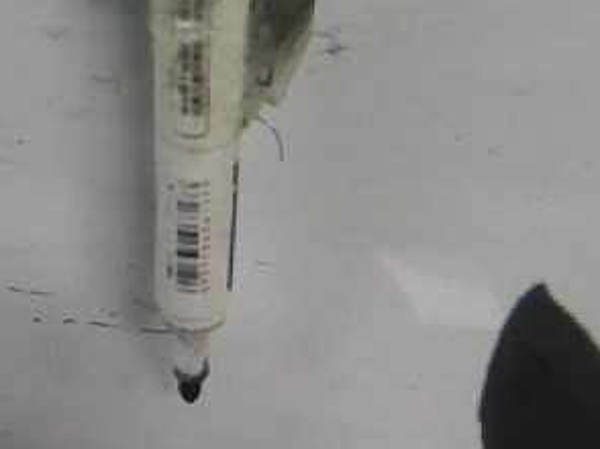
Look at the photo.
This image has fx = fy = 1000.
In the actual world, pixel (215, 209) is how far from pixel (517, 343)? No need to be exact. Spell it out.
Eight centimetres.

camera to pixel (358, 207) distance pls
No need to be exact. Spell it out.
Twenty centimetres.

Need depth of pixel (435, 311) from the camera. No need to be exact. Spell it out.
Twenty-one centimetres.

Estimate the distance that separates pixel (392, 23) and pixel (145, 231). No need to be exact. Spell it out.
Six centimetres.

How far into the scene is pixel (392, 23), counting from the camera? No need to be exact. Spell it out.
Eighteen centimetres.

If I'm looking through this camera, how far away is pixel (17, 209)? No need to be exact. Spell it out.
Twenty centimetres.

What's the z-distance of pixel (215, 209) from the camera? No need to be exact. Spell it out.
Seventeen centimetres.

